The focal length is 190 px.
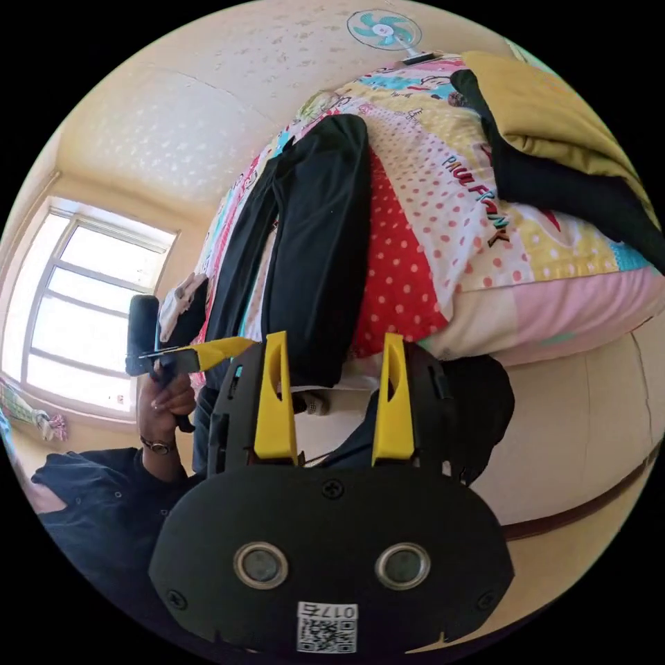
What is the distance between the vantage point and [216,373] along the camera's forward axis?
49.6 cm

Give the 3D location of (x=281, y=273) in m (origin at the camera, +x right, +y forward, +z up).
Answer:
(-0.087, 0.320, 0.116)

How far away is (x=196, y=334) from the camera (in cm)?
75.6

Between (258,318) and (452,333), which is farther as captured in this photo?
(258,318)

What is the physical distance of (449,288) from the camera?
0.523 ft

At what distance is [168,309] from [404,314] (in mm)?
960

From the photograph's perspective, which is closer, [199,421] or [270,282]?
[270,282]

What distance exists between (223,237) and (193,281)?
286 millimetres

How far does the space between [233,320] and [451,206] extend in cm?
47.4

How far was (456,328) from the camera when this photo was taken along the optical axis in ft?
0.571

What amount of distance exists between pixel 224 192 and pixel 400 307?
2.117m

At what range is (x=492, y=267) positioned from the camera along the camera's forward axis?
140mm

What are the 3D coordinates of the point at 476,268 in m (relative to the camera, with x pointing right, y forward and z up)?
(0.139, 0.147, 0.069)

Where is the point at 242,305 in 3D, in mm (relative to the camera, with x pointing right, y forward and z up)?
(-215, 436, 83)

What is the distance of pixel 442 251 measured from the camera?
168 millimetres

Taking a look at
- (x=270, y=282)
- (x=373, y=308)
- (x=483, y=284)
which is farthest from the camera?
(x=270, y=282)

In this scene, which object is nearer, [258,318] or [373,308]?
[373,308]

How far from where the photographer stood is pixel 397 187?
222 mm

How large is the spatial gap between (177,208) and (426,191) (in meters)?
2.456

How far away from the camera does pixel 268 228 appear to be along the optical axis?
478mm

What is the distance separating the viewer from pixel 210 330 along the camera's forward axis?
0.550 m

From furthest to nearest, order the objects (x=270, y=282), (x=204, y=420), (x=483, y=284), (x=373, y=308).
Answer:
(x=204, y=420)
(x=270, y=282)
(x=373, y=308)
(x=483, y=284)

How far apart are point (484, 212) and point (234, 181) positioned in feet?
6.684
